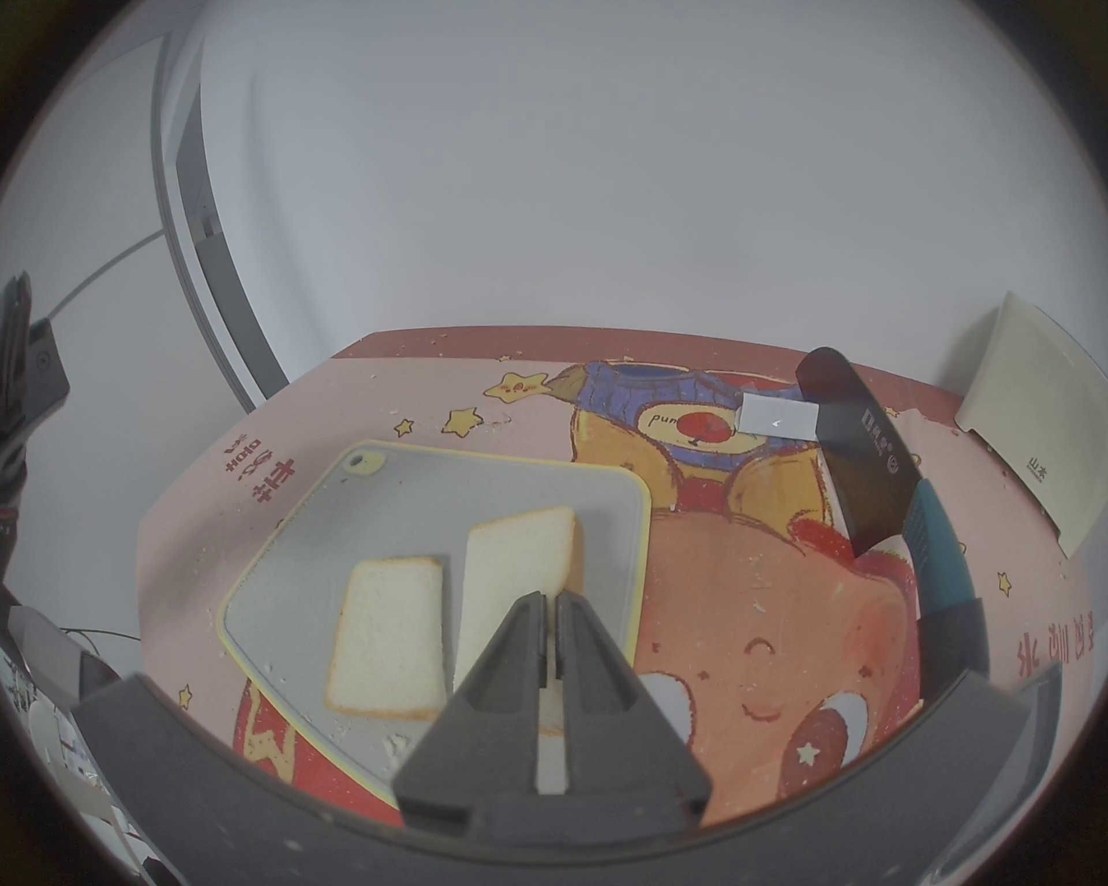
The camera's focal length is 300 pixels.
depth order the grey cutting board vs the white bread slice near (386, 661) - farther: The grey cutting board
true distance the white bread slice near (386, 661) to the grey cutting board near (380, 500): 11.6 centimetres
